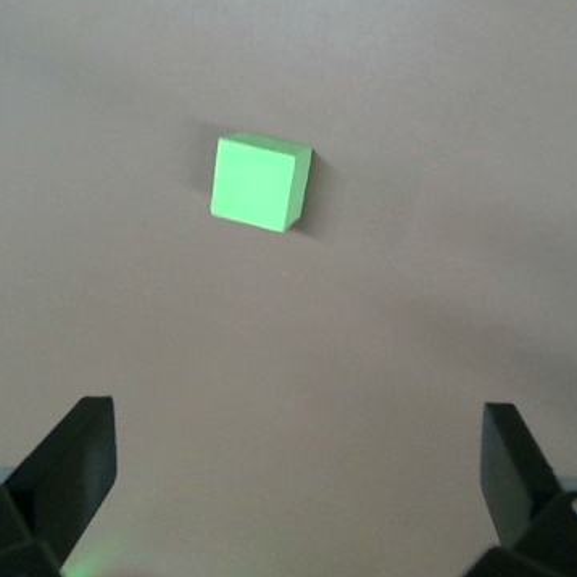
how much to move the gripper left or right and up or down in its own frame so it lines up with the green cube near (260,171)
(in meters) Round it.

left 0.05 meters, up 0.06 meters

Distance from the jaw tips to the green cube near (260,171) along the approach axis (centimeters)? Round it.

31 centimeters

